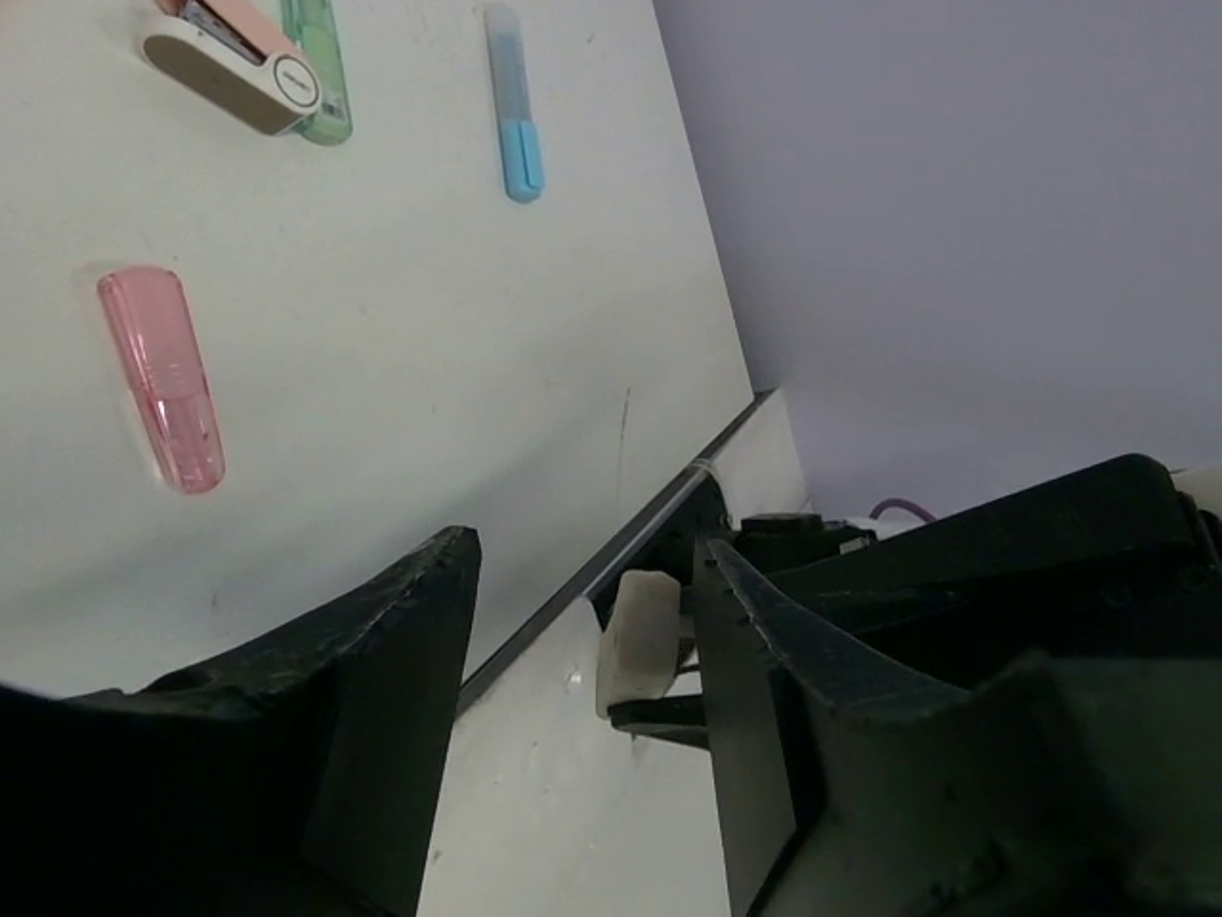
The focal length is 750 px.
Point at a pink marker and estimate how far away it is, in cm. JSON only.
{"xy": [142, 297], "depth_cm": 27.1}
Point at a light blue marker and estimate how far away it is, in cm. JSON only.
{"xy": [520, 134], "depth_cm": 45.3}
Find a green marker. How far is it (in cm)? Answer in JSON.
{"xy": [316, 132], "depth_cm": 33.8}
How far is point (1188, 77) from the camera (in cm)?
52.6
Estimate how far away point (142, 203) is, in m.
0.281
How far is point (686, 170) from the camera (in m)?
0.667
